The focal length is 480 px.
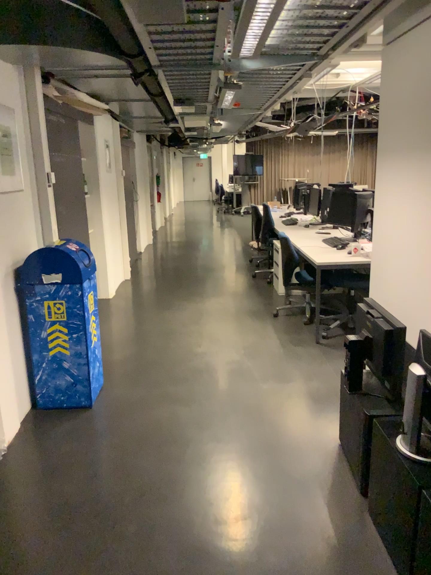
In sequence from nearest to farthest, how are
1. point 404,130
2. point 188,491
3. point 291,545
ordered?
point 291,545
point 404,130
point 188,491

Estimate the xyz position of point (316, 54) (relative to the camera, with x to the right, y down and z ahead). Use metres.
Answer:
(0.57, -1.27, 2.69)

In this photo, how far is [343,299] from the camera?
4543mm

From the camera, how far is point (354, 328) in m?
2.46

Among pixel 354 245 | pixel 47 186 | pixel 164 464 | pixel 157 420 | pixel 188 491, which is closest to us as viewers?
pixel 188 491

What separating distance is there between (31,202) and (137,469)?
1.79 metres

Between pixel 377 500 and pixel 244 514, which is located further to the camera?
pixel 244 514

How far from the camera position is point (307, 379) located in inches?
139

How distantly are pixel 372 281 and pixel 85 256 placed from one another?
1.92 m

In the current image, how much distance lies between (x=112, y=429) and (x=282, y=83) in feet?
9.05

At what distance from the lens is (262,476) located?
2426mm

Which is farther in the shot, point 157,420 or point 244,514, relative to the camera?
point 157,420

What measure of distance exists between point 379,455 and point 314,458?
618 mm

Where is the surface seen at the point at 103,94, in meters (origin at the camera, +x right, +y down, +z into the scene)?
(-1.00, -1.68, 4.30)

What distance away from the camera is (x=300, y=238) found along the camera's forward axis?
15.7 ft

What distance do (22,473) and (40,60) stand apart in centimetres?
232

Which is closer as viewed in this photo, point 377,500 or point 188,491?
point 377,500

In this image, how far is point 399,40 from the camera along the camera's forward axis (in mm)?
2062

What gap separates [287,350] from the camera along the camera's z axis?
4094mm

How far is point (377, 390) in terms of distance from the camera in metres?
2.28

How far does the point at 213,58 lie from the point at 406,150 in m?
1.19

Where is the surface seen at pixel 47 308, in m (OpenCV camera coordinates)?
(-1.05, 0.17, 3.02)

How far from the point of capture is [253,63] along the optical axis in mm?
2836
